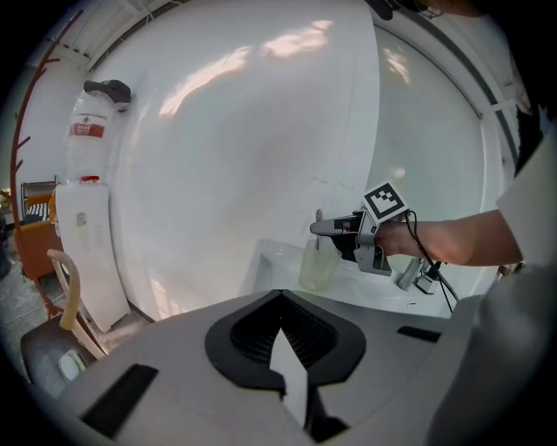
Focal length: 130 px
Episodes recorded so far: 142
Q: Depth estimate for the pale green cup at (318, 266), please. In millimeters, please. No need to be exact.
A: 261 mm.
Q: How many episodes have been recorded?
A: 142 episodes
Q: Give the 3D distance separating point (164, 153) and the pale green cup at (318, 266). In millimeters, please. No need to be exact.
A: 582 mm.
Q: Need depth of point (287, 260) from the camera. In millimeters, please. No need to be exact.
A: 331 mm.
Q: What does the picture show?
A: A hand-held gripper reaches toward a pale green container by a white wall, with a water dispenser and a chair off to the left.
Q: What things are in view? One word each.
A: Gripper, container, arm, marker, wall, chair, dispenser, cap, floor
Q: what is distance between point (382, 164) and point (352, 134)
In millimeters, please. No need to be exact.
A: 280 mm.
